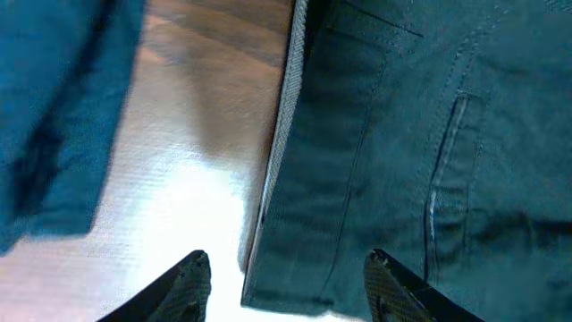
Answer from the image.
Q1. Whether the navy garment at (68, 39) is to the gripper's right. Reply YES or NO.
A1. NO

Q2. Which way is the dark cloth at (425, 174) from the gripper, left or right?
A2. right

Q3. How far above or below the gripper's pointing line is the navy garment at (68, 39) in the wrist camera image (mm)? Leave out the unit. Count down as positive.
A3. -66

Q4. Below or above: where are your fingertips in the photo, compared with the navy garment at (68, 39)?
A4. below

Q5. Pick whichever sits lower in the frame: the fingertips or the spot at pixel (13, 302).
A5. the spot at pixel (13, 302)

